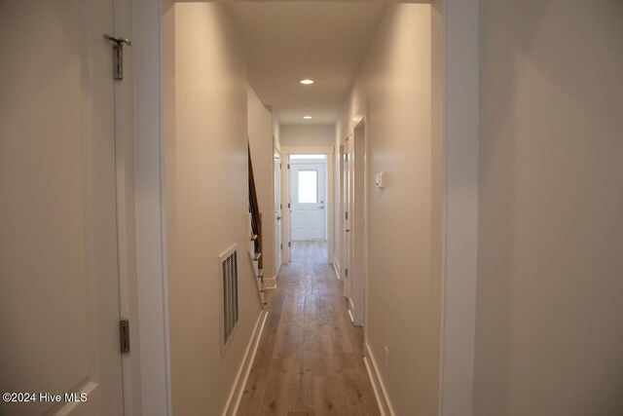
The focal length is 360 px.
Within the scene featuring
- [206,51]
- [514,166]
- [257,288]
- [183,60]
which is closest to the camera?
[514,166]

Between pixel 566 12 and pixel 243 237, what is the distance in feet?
7.76

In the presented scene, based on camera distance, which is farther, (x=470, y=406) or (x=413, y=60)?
(x=413, y=60)

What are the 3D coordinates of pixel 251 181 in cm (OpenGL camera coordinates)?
(-61, 27, -364)

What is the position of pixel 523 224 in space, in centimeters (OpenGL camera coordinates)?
(58, -5, -97)

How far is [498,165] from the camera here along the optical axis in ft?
3.43

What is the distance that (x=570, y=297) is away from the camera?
846mm

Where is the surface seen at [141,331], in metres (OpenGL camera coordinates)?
(-0.53, -0.38, -1.11)

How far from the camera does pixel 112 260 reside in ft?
3.26

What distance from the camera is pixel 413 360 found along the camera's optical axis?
66.2 inches

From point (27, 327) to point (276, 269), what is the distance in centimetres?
508

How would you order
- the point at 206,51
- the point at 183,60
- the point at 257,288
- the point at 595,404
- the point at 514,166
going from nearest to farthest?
the point at 595,404, the point at 514,166, the point at 183,60, the point at 206,51, the point at 257,288

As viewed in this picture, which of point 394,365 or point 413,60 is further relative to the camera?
point 394,365

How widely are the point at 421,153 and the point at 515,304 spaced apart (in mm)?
736

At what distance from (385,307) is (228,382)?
110 cm

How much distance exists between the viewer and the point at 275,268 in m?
5.51

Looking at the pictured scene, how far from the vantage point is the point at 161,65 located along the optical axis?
1089mm

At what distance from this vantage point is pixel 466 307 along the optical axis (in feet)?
3.72

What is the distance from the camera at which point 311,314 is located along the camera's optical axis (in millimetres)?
4176

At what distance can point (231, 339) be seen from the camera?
2.28m

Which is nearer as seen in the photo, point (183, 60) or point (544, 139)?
point (544, 139)

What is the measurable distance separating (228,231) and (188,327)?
879 millimetres

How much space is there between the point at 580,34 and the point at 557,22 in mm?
78
